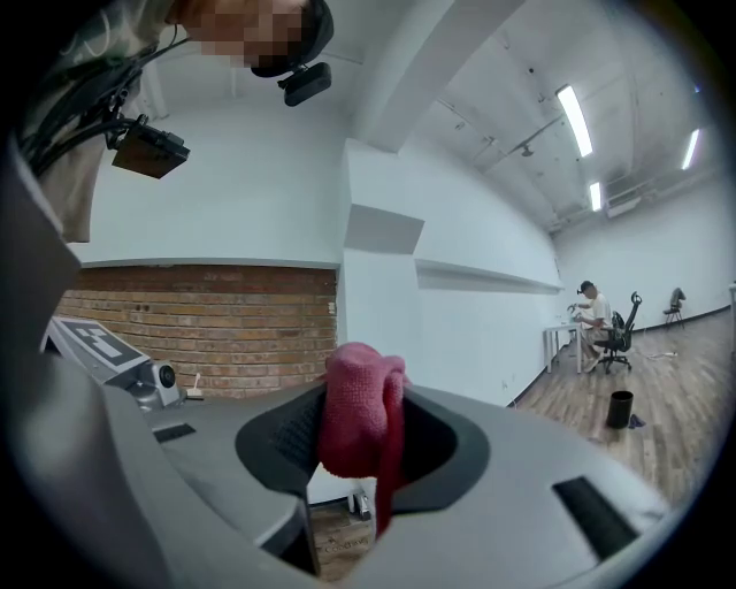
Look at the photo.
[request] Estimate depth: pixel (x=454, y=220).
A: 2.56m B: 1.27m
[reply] B: 1.27m
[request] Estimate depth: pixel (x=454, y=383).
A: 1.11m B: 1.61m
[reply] A: 1.11m
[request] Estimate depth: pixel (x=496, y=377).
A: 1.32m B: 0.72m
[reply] A: 1.32m
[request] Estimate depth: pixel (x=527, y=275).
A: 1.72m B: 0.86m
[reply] A: 1.72m
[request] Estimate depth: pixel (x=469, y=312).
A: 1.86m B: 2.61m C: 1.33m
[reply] C: 1.33m
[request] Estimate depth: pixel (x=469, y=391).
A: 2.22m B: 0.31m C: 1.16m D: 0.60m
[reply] C: 1.16m
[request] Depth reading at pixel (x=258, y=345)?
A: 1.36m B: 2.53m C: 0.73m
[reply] C: 0.73m
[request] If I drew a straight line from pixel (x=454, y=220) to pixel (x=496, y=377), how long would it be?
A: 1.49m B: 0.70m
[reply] A: 1.49m
